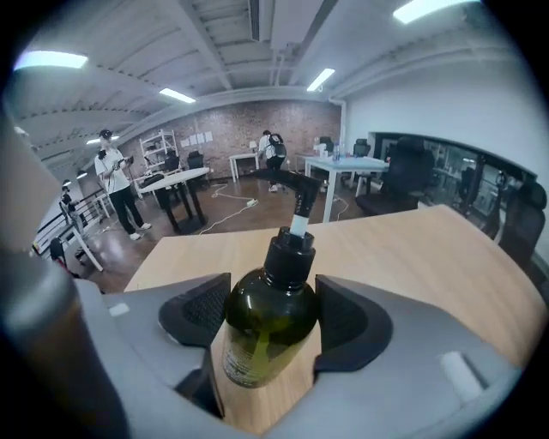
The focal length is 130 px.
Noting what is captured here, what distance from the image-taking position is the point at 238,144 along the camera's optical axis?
329.2cm

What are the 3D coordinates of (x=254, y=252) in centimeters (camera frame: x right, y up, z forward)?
(-3.5, -5.9, 20.4)

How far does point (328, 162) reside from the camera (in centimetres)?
108.4

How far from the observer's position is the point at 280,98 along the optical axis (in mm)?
2567

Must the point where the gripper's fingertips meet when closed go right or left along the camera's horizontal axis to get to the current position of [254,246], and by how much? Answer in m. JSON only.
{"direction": "left", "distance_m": 0.030}

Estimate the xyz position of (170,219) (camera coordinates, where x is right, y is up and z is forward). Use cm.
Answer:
(-130.7, -4.4, 133.7)

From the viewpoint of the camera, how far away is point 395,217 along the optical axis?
254 mm

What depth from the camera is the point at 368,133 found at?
217.7 centimetres

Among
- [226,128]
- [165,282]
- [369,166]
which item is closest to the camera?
[165,282]

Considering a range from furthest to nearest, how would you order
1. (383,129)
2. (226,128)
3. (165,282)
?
(226,128), (383,129), (165,282)

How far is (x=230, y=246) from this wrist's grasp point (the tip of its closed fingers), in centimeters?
13.5

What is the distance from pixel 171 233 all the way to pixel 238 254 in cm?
178.2

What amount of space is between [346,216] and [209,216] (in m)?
1.88

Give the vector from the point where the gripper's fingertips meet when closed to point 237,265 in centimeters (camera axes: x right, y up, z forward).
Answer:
(-5.1, -2.1, 7.6)

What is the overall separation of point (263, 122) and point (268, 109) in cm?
37.4

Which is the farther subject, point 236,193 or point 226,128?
point 226,128

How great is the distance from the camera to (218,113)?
2800 mm

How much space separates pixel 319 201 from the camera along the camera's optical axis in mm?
1976

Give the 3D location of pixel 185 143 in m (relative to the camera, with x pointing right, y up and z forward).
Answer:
(-2.672, 2.158, 3.068)

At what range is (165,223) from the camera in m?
1.64

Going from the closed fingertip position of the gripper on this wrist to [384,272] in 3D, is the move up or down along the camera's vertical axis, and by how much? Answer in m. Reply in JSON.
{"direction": "down", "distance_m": 0.027}

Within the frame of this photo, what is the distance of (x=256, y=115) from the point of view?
2939 millimetres

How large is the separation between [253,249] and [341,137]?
396.8 centimetres

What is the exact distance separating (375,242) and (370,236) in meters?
0.02

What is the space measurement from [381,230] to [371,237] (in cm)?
3.9

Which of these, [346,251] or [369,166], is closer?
[346,251]

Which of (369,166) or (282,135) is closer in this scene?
(369,166)
